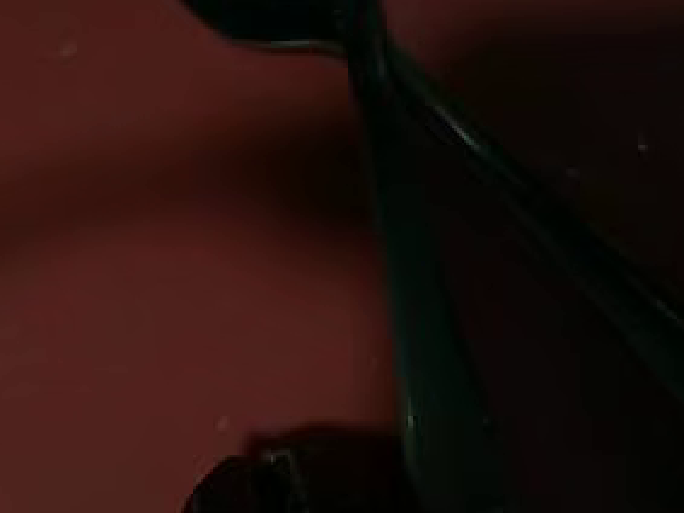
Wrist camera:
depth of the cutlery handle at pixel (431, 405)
Roughly 0.091 metres

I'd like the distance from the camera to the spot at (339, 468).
Roughly 0.089 metres

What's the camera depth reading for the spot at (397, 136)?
Roughly 0.106 metres

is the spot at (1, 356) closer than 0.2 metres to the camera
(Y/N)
Y

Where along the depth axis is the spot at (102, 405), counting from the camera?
Roughly 0.112 metres

